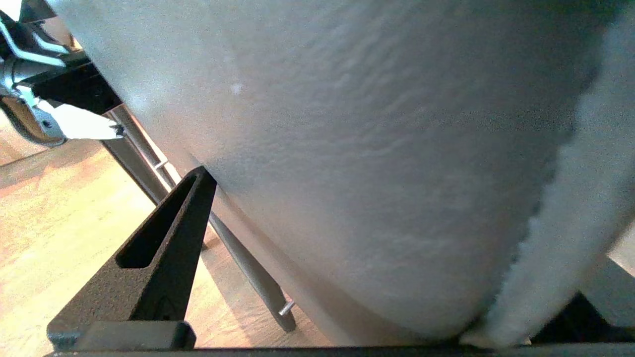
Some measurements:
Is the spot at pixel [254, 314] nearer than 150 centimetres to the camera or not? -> yes
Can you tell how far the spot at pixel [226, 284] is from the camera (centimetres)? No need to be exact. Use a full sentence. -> Along the camera's viewing axis, the spot at pixel [226, 284] is 83 centimetres out.
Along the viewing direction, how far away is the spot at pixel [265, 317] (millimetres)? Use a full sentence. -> Relative to the camera, the spot at pixel [265, 317] sits at a depth of 745 millimetres.
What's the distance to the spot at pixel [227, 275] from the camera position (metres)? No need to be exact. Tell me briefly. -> The spot at pixel [227, 275] sits 0.84 metres from the camera.
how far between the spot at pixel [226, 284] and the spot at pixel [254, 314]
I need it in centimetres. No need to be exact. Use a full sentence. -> The direct distance between the spot at pixel [226, 284] and the spot at pixel [254, 314] works out to 12 centimetres.
